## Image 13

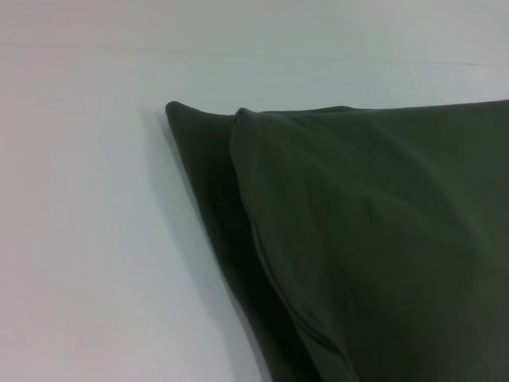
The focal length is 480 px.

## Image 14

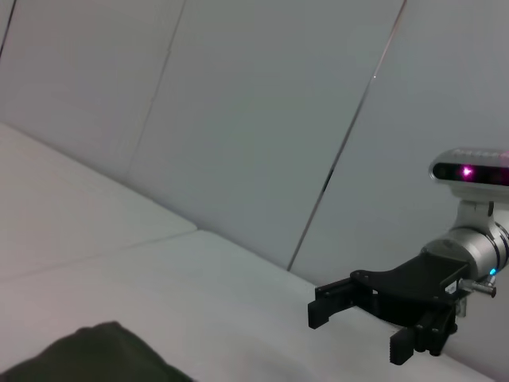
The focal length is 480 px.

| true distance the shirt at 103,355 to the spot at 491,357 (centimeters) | 63 |
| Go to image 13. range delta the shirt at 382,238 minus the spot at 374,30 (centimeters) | -19 |
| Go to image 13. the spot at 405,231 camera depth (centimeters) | 28 |
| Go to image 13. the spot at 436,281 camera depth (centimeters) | 27 |
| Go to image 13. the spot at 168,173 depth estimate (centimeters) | 27 |
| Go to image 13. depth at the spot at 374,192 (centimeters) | 30 |
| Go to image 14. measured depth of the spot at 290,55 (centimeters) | 84 |
